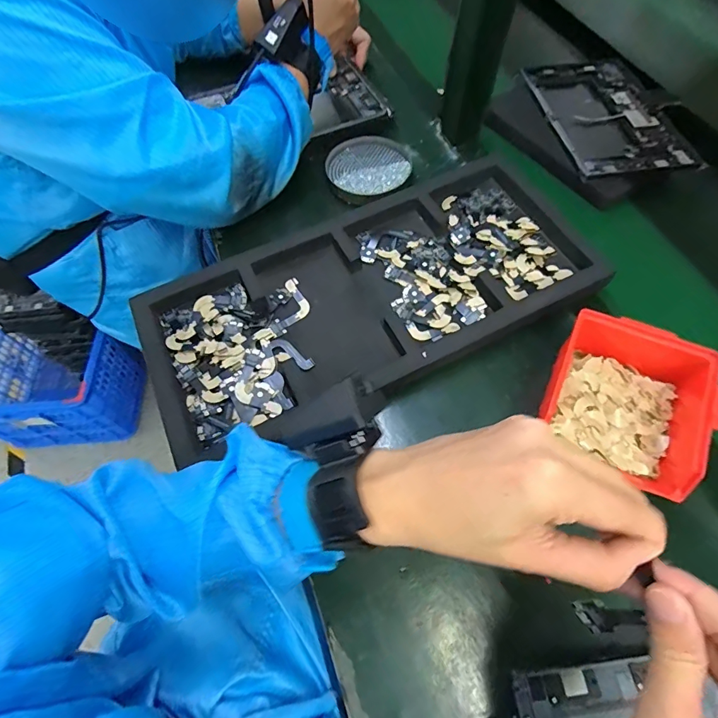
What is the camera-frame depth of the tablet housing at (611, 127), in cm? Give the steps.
Edge pixels: (522, 70), (702, 165)
Actual size parallel to the image plane ~ 29.5 cm
Apparent size = sqrt((702 - 522)**2 + (165 - 70)**2) = 204 px
Focal length ~ 420 px
Depth = focal length * actual size / apparent size = 420 * 29.5 / 204 = 60.7 cm
